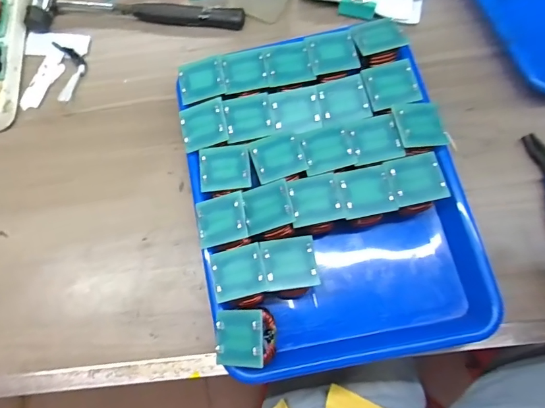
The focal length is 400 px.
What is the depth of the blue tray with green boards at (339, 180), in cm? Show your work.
Edge pixels: (303, 37), (364, 363)
True span ≈ 32.4 cm
Span in the image = √((364 - 303)² + (363 - 37)²) = 332 px
Distance from the camera = focal length · true span / span in the image = 400 · 32.4 / 332 = 39.0 cm
